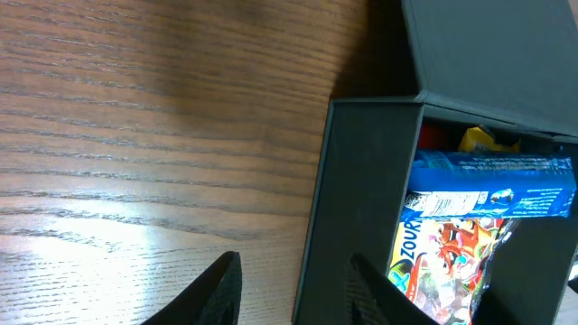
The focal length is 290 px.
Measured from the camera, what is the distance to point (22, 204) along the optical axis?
0.151 meters

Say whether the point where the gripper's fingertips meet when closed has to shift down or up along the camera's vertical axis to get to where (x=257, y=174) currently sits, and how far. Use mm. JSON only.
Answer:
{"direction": "up", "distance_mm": 26}

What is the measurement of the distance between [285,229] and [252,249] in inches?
1.09

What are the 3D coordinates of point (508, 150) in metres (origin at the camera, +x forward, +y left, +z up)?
(0.252, -0.187, 0.011)

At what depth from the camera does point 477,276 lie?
220 mm

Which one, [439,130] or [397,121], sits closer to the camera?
[397,121]

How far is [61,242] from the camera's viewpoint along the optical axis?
6.36 inches

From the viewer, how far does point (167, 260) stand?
0.611 ft

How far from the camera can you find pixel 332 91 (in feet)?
0.681

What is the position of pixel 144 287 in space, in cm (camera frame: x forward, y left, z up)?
(18.4, 9.3, -7.9)

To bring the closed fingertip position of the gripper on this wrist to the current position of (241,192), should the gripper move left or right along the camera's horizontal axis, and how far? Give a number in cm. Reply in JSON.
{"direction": "left", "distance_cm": 3.3}

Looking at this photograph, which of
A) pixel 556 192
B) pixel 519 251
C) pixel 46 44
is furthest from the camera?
pixel 519 251

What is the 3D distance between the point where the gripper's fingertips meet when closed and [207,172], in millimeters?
108

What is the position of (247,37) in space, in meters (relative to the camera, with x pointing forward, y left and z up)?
(0.178, 0.027, 0.077)

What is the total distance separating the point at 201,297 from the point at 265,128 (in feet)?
0.461

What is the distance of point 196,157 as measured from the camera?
18.0 centimetres

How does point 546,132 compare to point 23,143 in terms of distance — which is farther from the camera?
point 546,132

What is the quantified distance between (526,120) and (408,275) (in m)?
0.121

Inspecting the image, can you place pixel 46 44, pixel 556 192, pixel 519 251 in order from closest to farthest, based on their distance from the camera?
pixel 46 44 < pixel 556 192 < pixel 519 251

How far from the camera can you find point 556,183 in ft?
0.617

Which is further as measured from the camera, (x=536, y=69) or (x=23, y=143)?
(x=536, y=69)

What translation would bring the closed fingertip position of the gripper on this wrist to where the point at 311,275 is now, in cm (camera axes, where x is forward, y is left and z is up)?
(12.4, -1.5, -5.1)

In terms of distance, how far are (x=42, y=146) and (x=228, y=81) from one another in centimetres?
10.3

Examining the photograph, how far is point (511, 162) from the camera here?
0.609 ft

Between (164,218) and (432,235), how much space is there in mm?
176

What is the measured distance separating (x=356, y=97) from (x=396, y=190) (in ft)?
0.305

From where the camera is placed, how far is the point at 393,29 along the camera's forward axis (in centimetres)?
21.7
